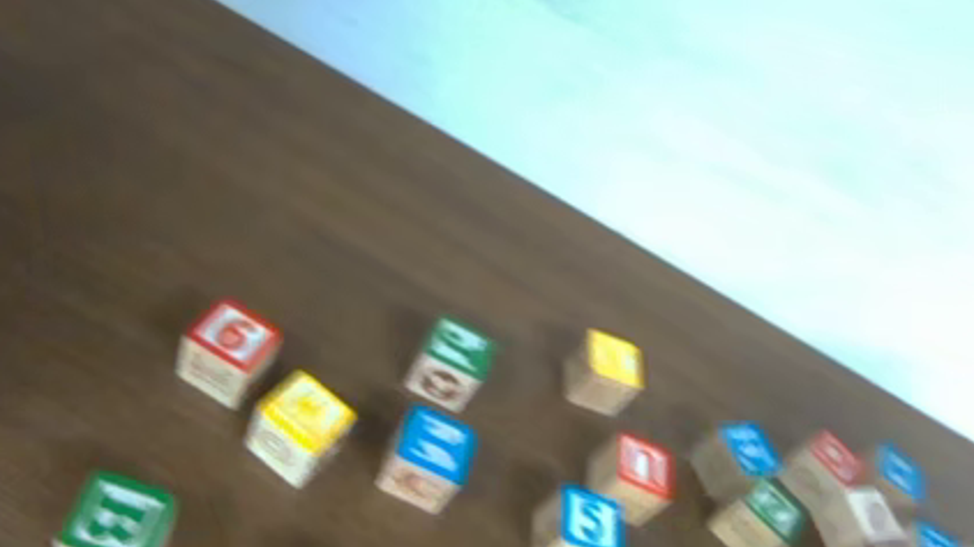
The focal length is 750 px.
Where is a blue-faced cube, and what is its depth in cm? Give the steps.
Pixel: (578, 518)
Opposite edges: (534, 523), (622, 545)
Span in the image = √((622 - 534)² + (545 - 523)²) = 91 px
Actual span ≈ 4.2 cm
Distance from the camera = focal length × actual span / span in the image = 750 × 4.2 / 91 = 34.6 cm
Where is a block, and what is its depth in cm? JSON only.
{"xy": [123, 518], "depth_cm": 26.1}
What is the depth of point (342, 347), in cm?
38.4
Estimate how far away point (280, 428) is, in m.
0.307
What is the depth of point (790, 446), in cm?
47.8
